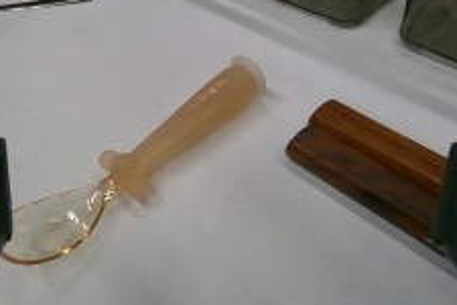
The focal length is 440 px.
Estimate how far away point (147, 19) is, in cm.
26.7
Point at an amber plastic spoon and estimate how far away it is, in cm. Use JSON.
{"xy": [151, 161], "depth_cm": 18.2}
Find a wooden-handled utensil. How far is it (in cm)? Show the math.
Position in the image: (366, 161)
Edges: (356, 201), (397, 135)
Size in the image = √((397 − 356)² + (201 − 135)²) = 78 px
Actual size ≈ 2.9 cm
Distance from the camera = focal length × actual size / size in the image = 440 × 2.9 / 78 = 16.4 cm
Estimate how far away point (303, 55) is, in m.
0.219
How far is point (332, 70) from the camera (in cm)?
20.9
